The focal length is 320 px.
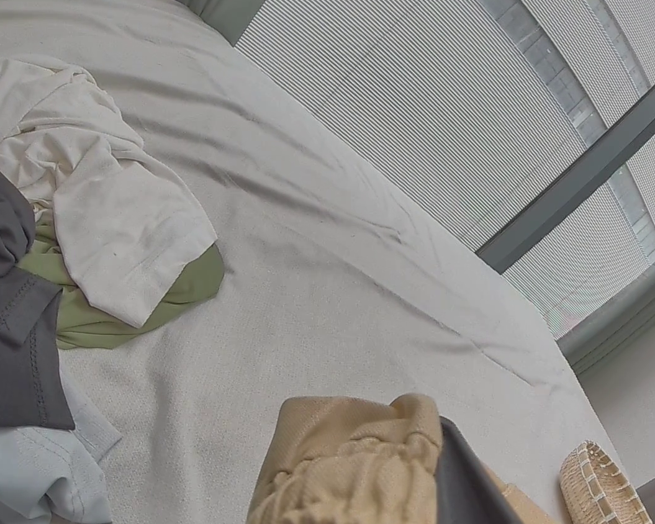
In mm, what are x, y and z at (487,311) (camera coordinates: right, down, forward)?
(414, 135, 767)

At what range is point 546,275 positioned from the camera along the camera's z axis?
1.283 m

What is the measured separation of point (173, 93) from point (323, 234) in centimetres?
33.0

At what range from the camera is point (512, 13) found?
2.724 feet

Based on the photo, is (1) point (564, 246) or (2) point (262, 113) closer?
(2) point (262, 113)

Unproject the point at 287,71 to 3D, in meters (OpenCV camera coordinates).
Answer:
(-0.162, -0.650, 1.025)

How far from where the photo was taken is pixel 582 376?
143.6 centimetres

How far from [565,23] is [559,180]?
669 millimetres

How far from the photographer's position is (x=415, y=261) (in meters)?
0.675

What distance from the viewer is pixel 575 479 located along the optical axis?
13.09 inches

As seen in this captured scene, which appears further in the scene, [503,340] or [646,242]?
[646,242]

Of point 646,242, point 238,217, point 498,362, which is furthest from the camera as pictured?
point 646,242

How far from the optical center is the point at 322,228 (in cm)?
50.3

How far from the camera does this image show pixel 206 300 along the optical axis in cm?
28.8

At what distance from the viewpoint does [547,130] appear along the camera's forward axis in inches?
40.94

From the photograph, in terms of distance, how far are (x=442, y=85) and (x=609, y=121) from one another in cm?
80.5

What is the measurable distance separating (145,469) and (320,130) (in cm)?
89.1

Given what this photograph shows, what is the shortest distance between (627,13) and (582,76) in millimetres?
373

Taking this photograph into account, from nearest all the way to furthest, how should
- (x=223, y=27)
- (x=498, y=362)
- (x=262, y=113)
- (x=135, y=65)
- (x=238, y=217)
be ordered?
(x=238, y=217)
(x=135, y=65)
(x=498, y=362)
(x=262, y=113)
(x=223, y=27)

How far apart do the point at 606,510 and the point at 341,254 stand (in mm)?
537

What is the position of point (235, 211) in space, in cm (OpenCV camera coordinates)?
(-11.3, -6.0, 39.5)

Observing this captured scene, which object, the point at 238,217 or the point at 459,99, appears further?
the point at 459,99

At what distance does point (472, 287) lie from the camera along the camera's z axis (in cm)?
83.5
